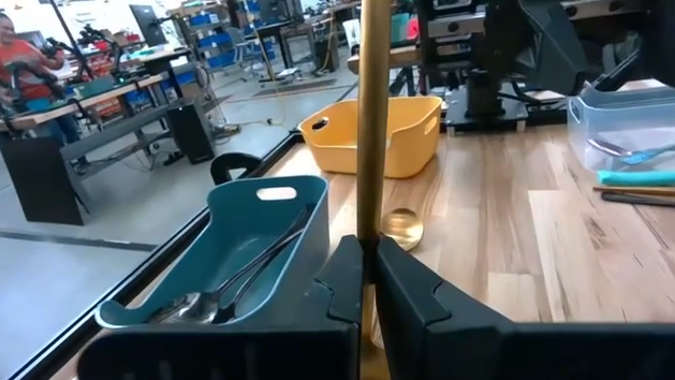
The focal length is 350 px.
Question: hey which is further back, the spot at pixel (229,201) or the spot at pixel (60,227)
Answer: The spot at pixel (60,227)

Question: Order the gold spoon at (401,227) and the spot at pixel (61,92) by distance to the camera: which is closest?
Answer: The gold spoon at (401,227)

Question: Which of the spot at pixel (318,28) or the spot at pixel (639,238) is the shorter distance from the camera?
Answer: The spot at pixel (639,238)

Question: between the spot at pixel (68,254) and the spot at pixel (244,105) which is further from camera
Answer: The spot at pixel (244,105)

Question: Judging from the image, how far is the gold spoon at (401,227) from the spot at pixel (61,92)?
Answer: 3.73 metres

